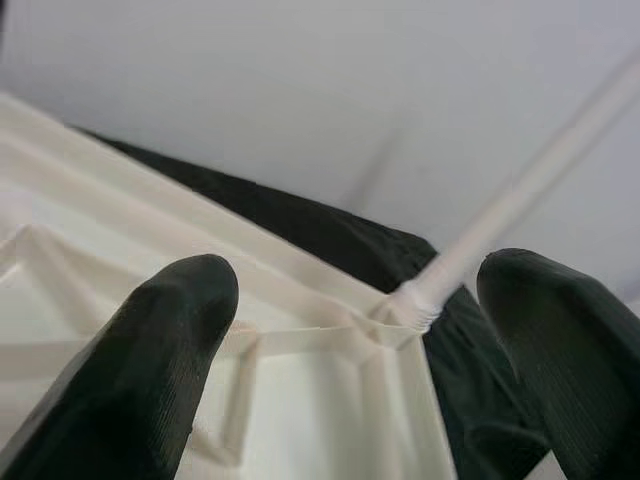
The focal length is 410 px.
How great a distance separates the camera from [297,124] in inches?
18.72

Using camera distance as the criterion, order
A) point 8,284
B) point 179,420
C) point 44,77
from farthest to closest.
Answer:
1. point 44,77
2. point 8,284
3. point 179,420

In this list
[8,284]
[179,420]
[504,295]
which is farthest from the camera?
[8,284]

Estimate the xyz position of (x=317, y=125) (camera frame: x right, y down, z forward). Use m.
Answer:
(-0.009, -0.138, 0.486)

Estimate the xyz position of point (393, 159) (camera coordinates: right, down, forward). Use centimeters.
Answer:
(9.7, -11.3, 56.9)

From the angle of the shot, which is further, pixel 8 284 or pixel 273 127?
pixel 273 127

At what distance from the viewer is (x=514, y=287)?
3.47 inches

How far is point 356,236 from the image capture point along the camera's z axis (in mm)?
611

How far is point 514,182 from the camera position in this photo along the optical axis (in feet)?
1.126

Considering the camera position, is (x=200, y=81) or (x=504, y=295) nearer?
(x=504, y=295)

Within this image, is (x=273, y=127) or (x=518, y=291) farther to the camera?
(x=273, y=127)

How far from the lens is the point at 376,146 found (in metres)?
0.541

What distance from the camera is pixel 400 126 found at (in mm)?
536

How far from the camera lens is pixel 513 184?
1.126ft

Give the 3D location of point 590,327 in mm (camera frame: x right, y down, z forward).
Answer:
(44, 15, 67)

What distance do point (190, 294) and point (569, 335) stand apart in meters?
0.069

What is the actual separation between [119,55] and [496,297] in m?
0.387

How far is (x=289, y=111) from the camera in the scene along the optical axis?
46.1cm

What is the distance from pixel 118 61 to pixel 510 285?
1.281ft

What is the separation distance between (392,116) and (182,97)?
25.8cm

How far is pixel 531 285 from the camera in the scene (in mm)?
82

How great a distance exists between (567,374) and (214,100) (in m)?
0.416

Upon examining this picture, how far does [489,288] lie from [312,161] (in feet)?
1.429
